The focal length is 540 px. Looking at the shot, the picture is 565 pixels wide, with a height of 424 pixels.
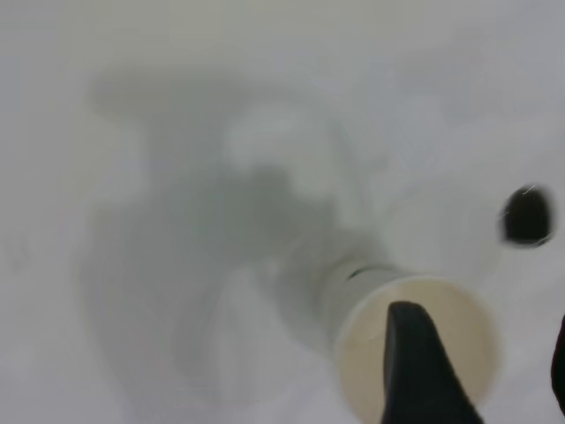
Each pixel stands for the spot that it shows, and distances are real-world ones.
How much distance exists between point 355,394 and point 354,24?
0.766ft

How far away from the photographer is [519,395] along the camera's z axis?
43.0 cm

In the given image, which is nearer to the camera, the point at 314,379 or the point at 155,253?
the point at 155,253

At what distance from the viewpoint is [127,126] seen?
345mm

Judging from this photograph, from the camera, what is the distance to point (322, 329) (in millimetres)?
393

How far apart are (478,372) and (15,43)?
0.321 m

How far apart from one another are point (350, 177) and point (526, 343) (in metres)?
0.195

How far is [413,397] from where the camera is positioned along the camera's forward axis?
87 millimetres

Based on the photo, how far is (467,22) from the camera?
1.223 ft

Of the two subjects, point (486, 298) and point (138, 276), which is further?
point (486, 298)

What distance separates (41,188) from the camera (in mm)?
342

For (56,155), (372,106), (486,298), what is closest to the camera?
(56,155)

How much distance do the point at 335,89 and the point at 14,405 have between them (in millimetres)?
300

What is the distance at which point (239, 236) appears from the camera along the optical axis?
1.212 feet

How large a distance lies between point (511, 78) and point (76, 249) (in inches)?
12.56

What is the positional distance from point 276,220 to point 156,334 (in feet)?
0.371

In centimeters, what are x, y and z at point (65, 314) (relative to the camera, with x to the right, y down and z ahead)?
(-14.6, 6.3, 35.8)

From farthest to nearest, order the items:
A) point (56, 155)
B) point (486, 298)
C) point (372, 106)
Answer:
point (486, 298) > point (372, 106) > point (56, 155)

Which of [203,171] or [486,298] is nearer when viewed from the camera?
[203,171]

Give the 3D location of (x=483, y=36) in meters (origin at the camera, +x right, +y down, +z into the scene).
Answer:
(0.134, -0.126, 0.376)

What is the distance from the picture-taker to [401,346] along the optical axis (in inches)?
4.07

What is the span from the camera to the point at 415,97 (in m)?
0.375

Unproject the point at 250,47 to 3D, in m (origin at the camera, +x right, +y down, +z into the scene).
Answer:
(-0.025, -0.110, 0.350)
